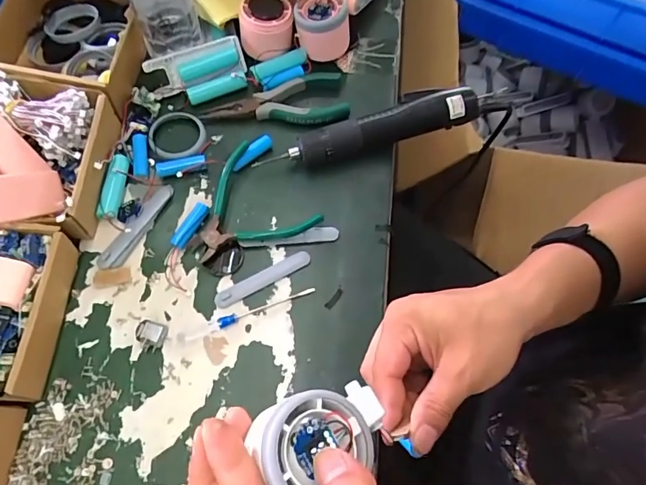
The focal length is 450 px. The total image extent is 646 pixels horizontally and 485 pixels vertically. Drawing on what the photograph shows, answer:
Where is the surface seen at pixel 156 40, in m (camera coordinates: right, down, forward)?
(-0.178, -0.216, 0.484)

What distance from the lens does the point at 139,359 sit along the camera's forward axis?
1.278 ft

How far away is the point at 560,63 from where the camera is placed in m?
0.675

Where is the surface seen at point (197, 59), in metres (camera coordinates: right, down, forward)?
(-0.136, -0.198, 0.488)

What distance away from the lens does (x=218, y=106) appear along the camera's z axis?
48.9 centimetres

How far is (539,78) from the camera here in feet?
3.258

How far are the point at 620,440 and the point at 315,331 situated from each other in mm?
235

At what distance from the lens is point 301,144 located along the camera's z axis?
44.9 centimetres

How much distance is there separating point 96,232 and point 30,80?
162 millimetres

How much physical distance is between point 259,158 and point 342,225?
113 mm

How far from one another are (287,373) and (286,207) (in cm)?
16.0

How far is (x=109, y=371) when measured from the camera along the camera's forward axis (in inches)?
15.20

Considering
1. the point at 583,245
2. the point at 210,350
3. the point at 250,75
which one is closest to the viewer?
the point at 583,245

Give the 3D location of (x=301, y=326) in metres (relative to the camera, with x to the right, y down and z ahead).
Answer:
(-0.020, 0.076, 0.409)

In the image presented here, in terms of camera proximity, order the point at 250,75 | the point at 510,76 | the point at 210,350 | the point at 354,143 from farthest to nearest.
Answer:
the point at 510,76, the point at 250,75, the point at 354,143, the point at 210,350

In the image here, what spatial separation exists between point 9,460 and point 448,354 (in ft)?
1.125

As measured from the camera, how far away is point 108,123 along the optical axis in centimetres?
44.3

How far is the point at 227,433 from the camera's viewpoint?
0.727 feet

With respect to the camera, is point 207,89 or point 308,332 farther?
point 207,89

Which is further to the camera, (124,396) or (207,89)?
(207,89)

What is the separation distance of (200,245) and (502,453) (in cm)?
31.3

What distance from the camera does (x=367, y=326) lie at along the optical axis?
40.9cm

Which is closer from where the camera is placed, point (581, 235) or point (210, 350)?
point (581, 235)
